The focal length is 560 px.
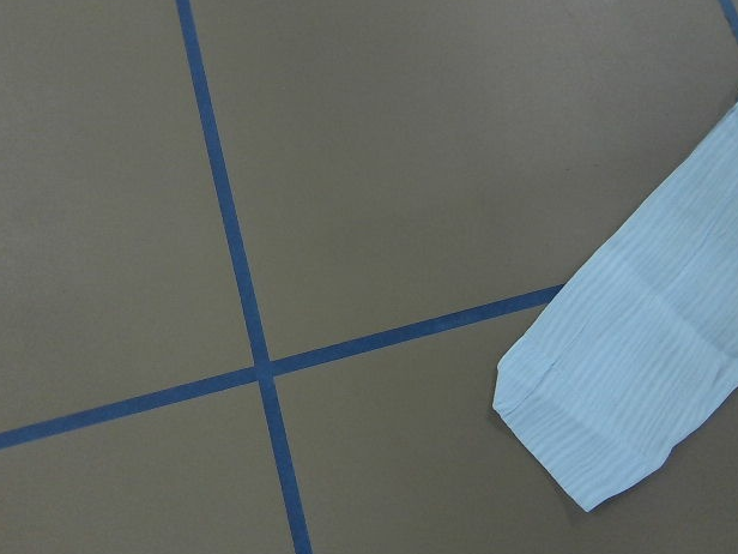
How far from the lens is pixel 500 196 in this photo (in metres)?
0.389

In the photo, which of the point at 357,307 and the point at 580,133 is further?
the point at 580,133

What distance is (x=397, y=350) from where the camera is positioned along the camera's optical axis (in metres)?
0.366

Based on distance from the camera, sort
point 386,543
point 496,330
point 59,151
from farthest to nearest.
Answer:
point 59,151
point 496,330
point 386,543

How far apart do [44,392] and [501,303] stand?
303 millimetres

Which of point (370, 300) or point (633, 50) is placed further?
point (633, 50)

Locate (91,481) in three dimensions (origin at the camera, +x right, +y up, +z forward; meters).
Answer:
(-0.173, -0.127, 0.347)

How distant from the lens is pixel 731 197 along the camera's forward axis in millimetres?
387

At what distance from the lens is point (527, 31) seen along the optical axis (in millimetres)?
416

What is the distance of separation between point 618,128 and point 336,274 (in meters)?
0.229

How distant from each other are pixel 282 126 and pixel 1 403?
0.852 feet

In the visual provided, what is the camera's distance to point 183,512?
344 mm

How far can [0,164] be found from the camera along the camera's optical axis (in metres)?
0.391

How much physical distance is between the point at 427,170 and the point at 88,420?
0.911ft

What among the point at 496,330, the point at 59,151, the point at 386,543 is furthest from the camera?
the point at 59,151

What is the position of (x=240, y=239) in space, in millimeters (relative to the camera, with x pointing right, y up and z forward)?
(-88, 26, 381)

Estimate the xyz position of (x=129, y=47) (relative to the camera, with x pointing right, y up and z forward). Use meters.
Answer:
(-0.176, 0.169, 0.411)

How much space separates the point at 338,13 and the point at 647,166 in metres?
0.252

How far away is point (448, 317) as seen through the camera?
14.60 inches

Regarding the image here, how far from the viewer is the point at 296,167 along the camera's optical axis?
1.286 feet

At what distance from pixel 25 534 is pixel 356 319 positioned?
0.242 metres

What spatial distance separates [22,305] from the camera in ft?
1.216

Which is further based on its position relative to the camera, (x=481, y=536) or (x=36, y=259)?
(x=36, y=259)
